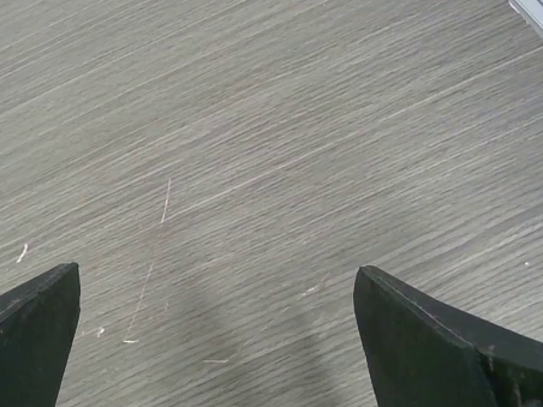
(1) The spot at pixel [118, 382] is how far from the camera?
Solution: The camera is 23 cm from the spot at pixel [118, 382].
(2) how far is it the spot at pixel [417, 205] to the spot at pixel [489, 402]
Solution: About 18 cm apart.
(3) Depth reading at the spot at pixel [417, 205]?
Solution: About 26 cm from the camera.
(4) what is distance of the spot at pixel [489, 402] to the camera
Solution: The camera is 8 cm from the spot at pixel [489, 402].
